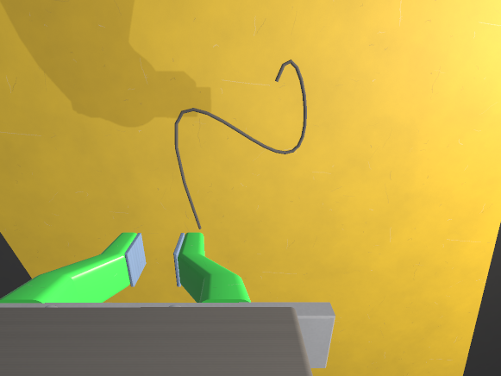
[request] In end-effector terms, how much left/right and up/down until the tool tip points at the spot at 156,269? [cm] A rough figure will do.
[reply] Needs 10 cm to the left and 21 cm down to point at the spot at 156,269.
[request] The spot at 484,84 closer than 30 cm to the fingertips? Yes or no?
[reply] no
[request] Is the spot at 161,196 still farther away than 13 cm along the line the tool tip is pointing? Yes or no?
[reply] yes
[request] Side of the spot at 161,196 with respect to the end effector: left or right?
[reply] That's left.
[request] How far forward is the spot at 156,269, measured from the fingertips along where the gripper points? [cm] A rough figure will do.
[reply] The spot at 156,269 is 26 cm ahead.
